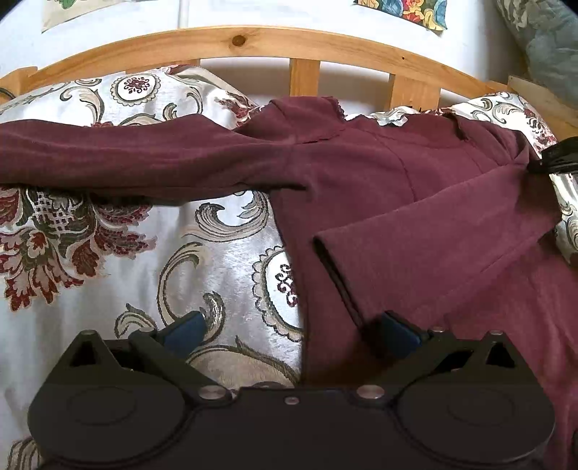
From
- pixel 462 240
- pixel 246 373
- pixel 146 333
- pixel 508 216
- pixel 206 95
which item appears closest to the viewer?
pixel 146 333

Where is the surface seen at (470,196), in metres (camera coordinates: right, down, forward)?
(0.176, -0.052, 0.221)

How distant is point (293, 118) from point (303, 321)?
0.792ft

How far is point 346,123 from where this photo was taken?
0.312m

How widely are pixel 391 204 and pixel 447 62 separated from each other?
0.502 meters

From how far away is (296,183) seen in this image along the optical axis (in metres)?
0.227

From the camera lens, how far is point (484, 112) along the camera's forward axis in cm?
34.2

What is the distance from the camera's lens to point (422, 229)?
0.192 m

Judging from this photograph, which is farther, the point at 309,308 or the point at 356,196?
the point at 356,196

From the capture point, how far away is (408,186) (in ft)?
0.769

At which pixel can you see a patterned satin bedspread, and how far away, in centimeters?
(224, 253), 17.6 centimeters

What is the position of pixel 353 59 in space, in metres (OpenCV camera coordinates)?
(0.098, -0.303, 0.346)

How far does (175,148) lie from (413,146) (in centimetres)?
26.2

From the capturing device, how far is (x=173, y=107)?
0.261m

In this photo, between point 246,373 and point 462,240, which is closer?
point 246,373

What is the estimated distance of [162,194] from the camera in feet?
0.629

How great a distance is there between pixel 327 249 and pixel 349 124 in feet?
0.733

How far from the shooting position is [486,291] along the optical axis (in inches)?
6.74
